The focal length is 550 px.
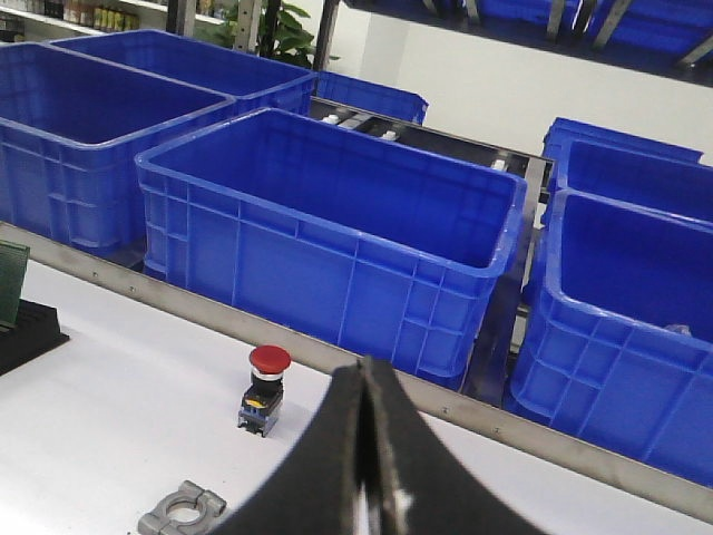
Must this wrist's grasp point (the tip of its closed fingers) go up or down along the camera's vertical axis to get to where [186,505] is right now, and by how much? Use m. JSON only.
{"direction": "down", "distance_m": 0.160}

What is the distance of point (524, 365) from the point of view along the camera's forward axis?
22.84 inches

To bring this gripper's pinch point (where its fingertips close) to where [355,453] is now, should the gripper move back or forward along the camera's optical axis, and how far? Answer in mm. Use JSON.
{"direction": "back", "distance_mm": 34}

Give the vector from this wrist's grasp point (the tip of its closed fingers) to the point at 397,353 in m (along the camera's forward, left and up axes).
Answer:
(0.488, -0.046, -0.077)

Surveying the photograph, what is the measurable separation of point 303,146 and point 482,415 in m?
0.497

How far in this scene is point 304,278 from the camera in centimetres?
60.6

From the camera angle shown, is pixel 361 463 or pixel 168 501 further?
pixel 168 501

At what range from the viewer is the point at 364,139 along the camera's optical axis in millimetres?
833

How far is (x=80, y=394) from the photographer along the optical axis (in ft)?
1.697

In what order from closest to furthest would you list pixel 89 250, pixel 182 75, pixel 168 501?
pixel 168 501 < pixel 89 250 < pixel 182 75

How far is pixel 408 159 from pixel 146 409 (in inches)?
19.72

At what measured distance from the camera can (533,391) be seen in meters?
0.566

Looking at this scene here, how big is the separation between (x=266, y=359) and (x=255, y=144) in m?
0.455

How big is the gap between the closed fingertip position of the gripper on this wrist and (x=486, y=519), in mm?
55

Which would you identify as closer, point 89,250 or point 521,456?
point 521,456

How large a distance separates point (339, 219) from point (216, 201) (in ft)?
1.054

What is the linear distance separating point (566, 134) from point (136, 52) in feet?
3.977

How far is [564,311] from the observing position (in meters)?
0.514

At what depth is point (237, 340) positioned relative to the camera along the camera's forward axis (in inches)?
25.74

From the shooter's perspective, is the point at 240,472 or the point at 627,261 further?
the point at 627,261

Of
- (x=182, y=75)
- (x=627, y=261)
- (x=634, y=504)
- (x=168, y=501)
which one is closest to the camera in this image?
(x=168, y=501)

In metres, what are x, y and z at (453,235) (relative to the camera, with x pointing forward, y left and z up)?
(0.841, -0.155, 0.029)

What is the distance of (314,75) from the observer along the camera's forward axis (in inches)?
44.95

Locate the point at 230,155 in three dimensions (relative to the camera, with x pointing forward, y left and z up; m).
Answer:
(0.800, 0.179, 0.144)

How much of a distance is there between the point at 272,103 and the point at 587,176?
598 millimetres

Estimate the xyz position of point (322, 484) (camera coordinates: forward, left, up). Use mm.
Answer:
(72, 4, -30)

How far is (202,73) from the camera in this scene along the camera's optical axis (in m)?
1.246
